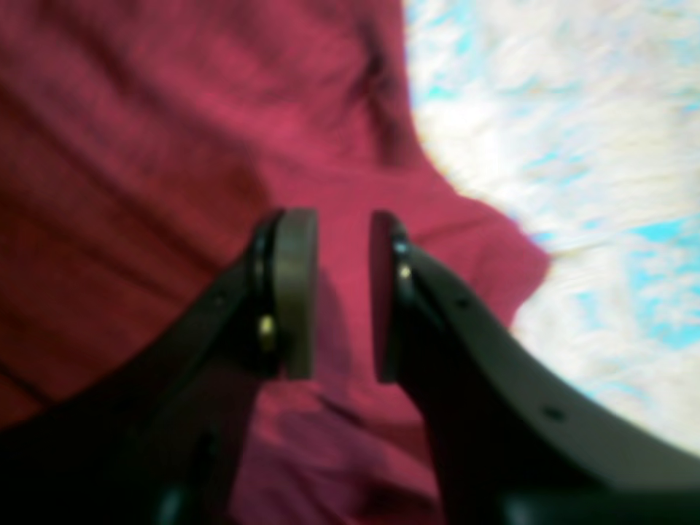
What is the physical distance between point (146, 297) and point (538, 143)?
0.225 meters

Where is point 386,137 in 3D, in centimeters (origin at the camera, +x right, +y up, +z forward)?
(1.7, 6.1, 19.5)

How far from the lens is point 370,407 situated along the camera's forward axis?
17.1 cm

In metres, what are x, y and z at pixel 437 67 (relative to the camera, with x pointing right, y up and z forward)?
(0.047, 0.104, 0.215)

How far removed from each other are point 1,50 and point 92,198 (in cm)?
6.0

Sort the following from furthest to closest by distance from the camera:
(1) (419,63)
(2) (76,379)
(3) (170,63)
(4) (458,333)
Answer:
(1) (419,63)
(3) (170,63)
(2) (76,379)
(4) (458,333)

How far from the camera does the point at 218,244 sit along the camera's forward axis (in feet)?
0.511

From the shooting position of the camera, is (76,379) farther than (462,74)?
No

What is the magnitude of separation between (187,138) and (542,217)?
19.2cm

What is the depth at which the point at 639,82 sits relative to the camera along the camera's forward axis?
0.296 meters

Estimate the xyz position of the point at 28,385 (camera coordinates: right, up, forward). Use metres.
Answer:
(-0.106, -0.041, 0.127)

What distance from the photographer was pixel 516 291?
0.214 m

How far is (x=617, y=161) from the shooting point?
0.270 meters

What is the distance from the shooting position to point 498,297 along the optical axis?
0.208 metres

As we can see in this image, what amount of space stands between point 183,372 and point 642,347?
0.283m

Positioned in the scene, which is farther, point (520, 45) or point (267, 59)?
point (520, 45)

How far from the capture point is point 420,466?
17.8cm

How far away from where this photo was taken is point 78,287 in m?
0.136

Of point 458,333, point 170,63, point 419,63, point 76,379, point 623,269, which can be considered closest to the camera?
point 458,333

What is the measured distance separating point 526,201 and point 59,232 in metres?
0.223

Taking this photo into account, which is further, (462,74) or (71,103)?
(462,74)

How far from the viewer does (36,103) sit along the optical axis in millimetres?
137
